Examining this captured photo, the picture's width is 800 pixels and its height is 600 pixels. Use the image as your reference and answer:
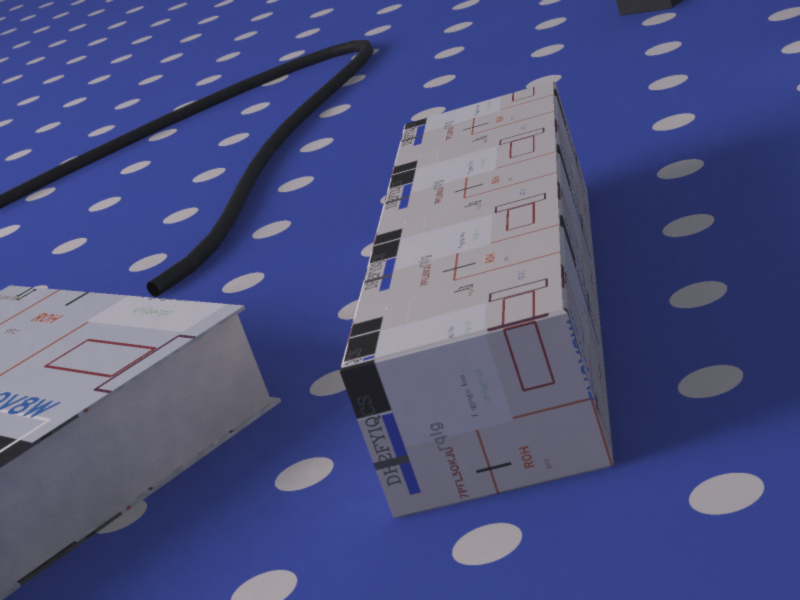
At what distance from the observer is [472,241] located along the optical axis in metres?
0.377

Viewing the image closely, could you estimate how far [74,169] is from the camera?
0.763 metres

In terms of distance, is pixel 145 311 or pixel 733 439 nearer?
pixel 733 439

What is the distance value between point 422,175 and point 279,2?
62.2 cm

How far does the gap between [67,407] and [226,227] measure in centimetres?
20.2

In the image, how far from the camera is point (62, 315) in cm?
45.7

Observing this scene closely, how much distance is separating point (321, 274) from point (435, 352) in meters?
0.186

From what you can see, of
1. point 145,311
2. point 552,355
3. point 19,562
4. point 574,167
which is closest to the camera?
point 552,355

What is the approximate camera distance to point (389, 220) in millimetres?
412

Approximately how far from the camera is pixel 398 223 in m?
0.408

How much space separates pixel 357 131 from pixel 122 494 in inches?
11.83

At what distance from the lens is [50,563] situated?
14.89 inches

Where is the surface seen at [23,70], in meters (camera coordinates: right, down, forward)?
(-0.269, -0.164, 1.117)

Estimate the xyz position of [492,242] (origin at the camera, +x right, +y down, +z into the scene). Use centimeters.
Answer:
(2.2, -1.4, 37.2)

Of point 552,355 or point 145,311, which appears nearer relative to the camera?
point 552,355

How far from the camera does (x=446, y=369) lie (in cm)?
32.9

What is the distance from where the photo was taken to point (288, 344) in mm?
463
